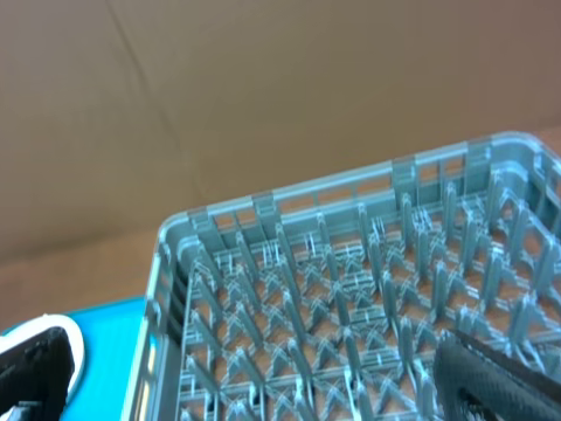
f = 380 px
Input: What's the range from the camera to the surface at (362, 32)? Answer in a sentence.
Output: Relative to the camera, the surface at (362, 32) sits at a depth of 20.1 inches.
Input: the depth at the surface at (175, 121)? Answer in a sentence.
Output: The camera is separated from the surface at (175, 121) by 22.4 inches.
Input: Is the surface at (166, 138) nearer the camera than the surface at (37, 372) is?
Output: No.
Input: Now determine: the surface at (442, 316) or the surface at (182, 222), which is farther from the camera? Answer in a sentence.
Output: Of the surface at (442, 316) and the surface at (182, 222), the camera is farther from the surface at (182, 222).
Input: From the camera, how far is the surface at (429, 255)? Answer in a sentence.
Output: The surface at (429, 255) lies at roughly 19.2 inches from the camera.
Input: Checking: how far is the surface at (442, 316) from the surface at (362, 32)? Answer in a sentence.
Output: The distance of the surface at (442, 316) from the surface at (362, 32) is about 14.5 inches.
